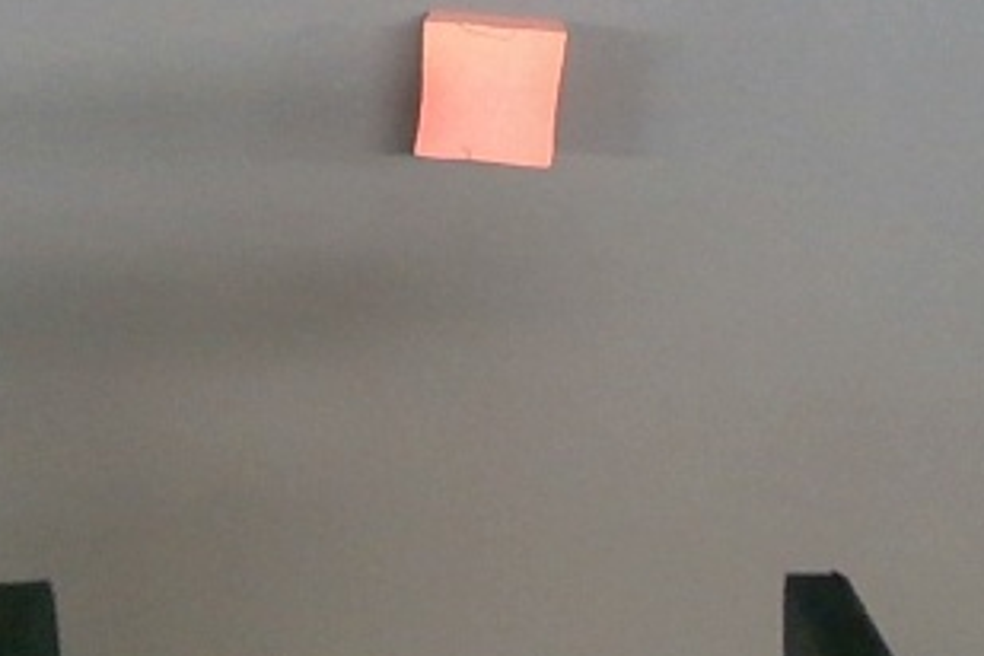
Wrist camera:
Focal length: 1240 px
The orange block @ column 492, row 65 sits 0.535 metres from the camera.
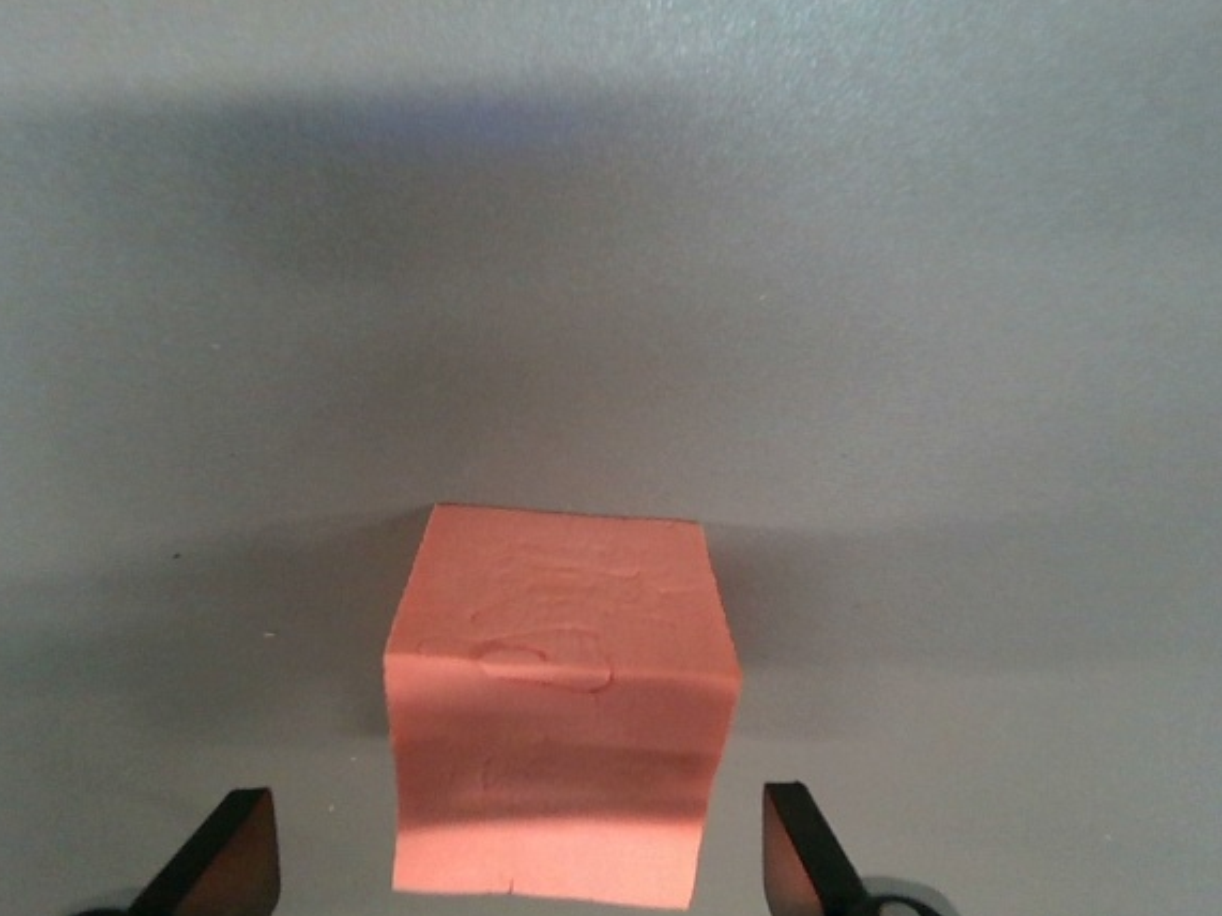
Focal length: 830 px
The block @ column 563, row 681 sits 0.143 metres from the camera.
